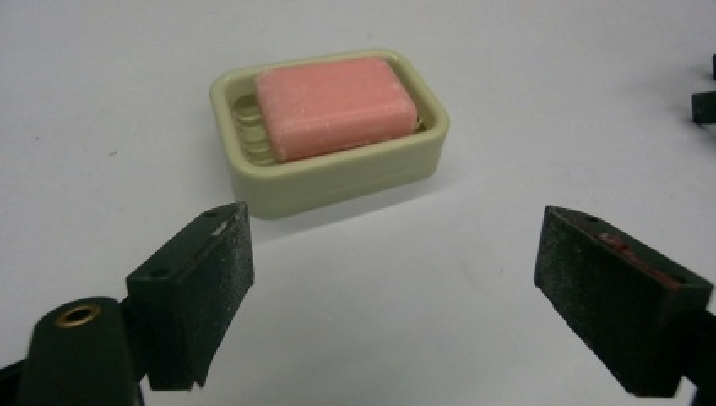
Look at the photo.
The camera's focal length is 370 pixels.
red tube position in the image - red tube not visible
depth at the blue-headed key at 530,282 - not visible
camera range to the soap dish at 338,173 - 18 cm
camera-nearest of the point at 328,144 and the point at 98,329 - the point at 98,329
